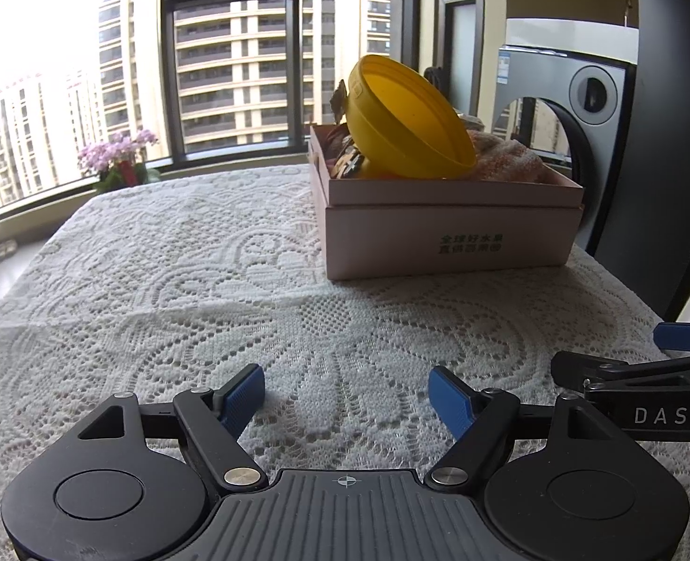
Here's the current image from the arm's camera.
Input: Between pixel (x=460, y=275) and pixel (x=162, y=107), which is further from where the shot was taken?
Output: pixel (x=162, y=107)
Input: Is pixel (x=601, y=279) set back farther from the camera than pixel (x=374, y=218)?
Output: yes
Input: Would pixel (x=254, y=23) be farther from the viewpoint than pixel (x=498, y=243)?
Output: yes
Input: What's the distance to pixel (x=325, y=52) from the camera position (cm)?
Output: approx. 167.5 cm
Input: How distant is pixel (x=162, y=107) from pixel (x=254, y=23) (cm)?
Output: approx. 67.6 cm
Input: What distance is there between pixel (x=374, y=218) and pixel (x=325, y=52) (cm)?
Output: approx. 192.7 cm
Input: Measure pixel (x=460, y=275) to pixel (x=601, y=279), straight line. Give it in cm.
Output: approx. 13.7 cm
